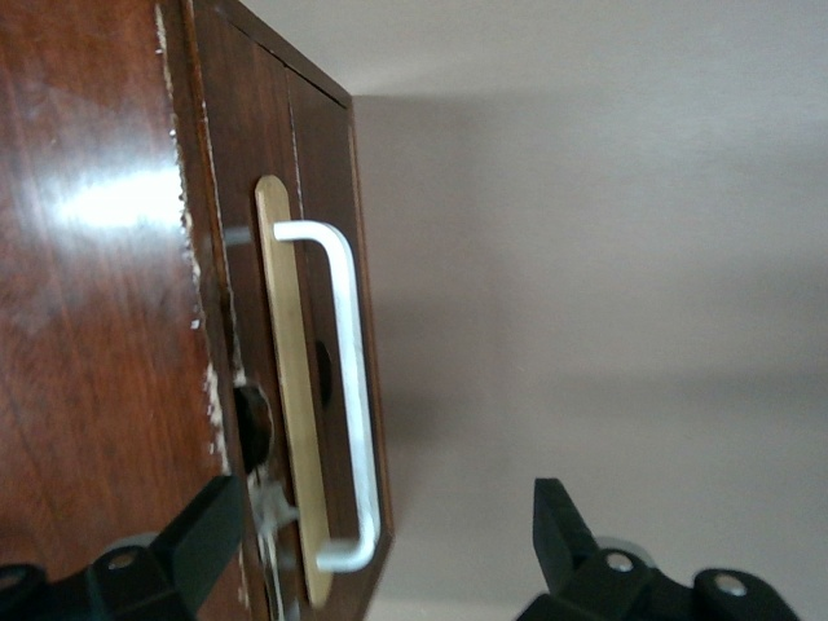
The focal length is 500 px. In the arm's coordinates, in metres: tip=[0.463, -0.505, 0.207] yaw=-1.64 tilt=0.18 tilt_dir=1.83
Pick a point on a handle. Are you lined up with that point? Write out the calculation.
Handle: at (340, 555)
Going straight down, the gripper lands at: (454, 358)
Error right in the picture: about -0.038 m
Error up in the picture: about -0.060 m
Picture right, in the arm's axes = (cos(yaw), sin(yaw)) = (cos(-1.64), sin(-1.64)) = (-0.069, -0.998)
Picture up, in the arm's axes = (-sin(yaw), cos(yaw)) = (0.998, -0.069)
Move = error right * picture right + error up * picture up = -0.038 * (-0.069, -0.998) + (-0.060) * (0.998, -0.069) = (-0.057, 0.042) m
Goal = tip + move = (0.463, -0.505) + (-0.057, 0.042) = (0.406, -0.463) m
Length of the move = sqrt((-0.057)^2 + 0.042^2) = 0.071 m
Lined up (within 0.02 m)? 0.071 >= 0.02, so no
